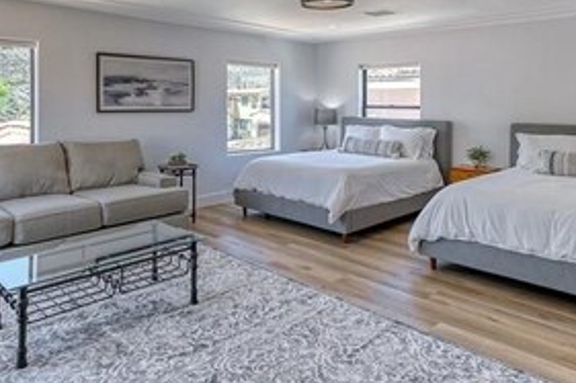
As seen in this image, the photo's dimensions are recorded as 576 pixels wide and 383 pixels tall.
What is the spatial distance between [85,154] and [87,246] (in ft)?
5.43

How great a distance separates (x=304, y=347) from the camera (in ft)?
9.92

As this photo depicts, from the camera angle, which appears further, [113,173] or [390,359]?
[113,173]

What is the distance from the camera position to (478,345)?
3093 mm

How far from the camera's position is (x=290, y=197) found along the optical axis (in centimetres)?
542

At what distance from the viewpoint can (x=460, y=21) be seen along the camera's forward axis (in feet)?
18.6

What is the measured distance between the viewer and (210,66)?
6287 mm

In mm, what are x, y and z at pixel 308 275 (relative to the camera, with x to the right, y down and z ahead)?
(156, 615, 4161)

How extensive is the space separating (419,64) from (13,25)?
15.6ft

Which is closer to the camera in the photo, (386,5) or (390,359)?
(390,359)

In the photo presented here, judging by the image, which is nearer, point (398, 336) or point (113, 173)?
point (398, 336)

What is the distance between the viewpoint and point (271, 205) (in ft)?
18.6

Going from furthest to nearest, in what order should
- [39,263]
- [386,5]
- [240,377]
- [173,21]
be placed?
[173,21]
[386,5]
[39,263]
[240,377]

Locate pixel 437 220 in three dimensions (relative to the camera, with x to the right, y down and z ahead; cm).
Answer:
(118, 18, 412)

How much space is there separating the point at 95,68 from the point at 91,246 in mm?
2495

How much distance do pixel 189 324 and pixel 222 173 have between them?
3652 mm

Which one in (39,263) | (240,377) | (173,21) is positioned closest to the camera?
(240,377)

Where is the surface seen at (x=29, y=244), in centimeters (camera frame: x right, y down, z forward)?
(-194, 36, 388)

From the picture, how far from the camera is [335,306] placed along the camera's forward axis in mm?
3558

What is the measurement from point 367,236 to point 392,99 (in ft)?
8.20

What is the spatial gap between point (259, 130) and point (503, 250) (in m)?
4.12

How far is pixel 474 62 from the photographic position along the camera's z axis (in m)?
5.97

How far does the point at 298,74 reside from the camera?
7.40m
